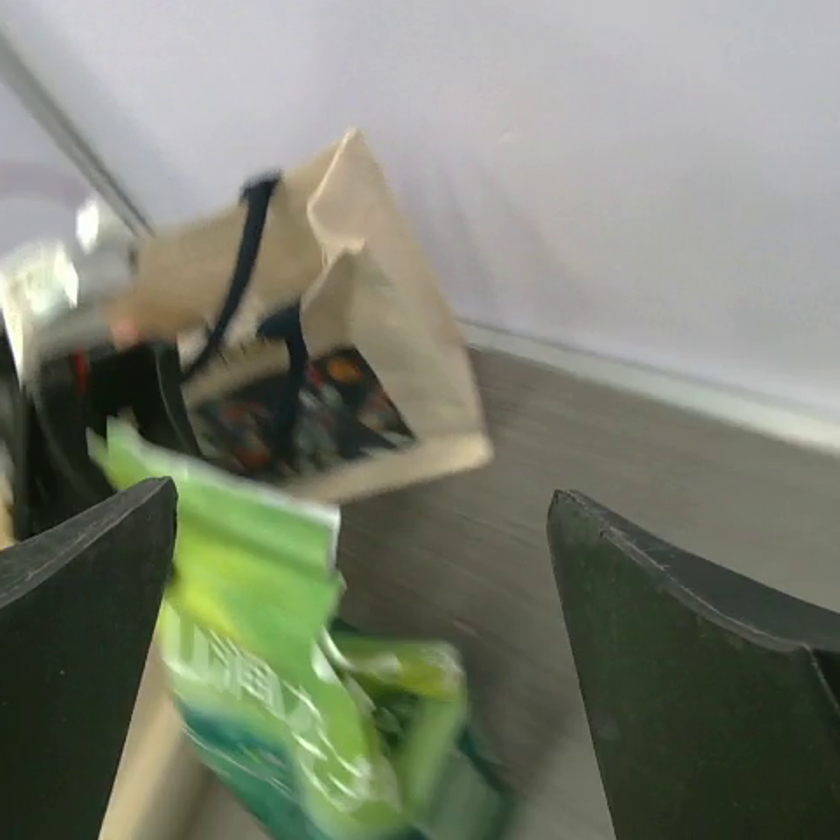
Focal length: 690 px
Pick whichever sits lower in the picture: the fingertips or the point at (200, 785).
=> the point at (200, 785)
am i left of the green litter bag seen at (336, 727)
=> no
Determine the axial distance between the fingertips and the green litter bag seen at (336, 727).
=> 0.011 meters
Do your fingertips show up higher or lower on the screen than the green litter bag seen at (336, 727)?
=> higher
